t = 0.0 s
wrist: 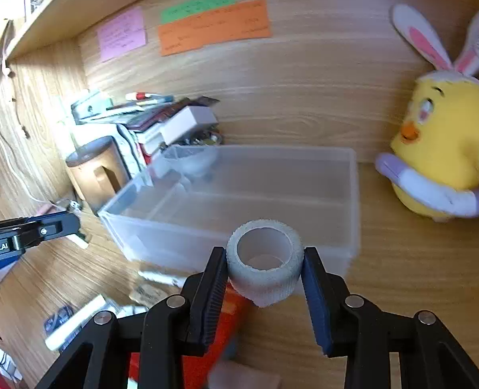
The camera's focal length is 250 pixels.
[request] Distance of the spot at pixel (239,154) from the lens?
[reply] 0.324 m
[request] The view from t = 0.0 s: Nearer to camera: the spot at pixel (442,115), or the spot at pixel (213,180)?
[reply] the spot at pixel (442,115)
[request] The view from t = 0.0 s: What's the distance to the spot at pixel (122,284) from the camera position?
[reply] 0.257 m
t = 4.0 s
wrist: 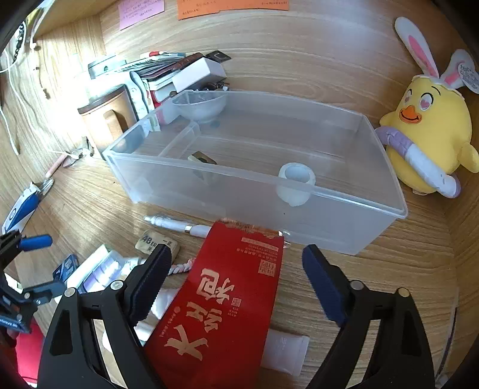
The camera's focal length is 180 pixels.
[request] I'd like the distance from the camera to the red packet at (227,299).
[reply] 0.093 m
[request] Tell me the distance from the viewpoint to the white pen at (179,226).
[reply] 0.168 m
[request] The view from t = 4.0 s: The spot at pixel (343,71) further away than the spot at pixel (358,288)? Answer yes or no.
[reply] yes
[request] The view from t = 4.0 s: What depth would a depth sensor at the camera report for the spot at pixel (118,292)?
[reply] 0.061 m
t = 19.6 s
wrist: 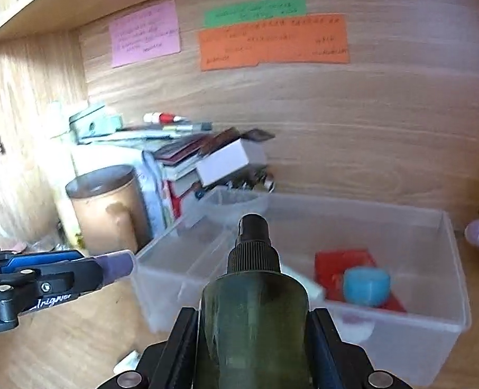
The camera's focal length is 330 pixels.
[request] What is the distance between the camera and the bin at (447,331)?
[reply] 0.156 m
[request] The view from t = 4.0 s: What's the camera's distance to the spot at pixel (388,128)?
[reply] 0.167 m
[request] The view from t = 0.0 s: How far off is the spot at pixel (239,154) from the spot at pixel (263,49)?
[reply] 0.173 m
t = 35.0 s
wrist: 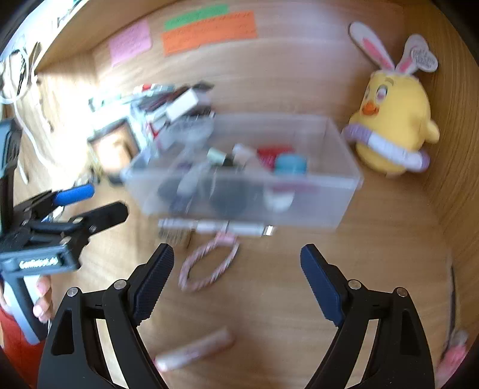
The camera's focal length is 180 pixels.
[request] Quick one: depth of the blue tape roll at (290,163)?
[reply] 0.204 m
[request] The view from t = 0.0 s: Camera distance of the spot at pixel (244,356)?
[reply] 0.172 m
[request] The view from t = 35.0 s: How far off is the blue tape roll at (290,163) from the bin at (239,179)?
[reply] 0.076 m
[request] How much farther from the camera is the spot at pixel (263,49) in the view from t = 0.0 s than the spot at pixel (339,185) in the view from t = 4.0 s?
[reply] 0.131 m
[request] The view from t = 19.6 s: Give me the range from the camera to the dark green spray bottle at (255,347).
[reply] 0.086 m
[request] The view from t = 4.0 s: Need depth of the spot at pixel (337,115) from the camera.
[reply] 0.192 m
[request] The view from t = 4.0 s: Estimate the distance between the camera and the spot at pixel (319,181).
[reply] 0.206 m
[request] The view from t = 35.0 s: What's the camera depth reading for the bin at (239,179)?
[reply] 0.163 m
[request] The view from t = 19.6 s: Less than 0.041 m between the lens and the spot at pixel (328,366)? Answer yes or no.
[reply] no
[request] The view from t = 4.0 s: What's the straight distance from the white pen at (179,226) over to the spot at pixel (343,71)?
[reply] 0.337 m
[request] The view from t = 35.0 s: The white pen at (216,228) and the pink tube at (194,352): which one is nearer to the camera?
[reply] the pink tube
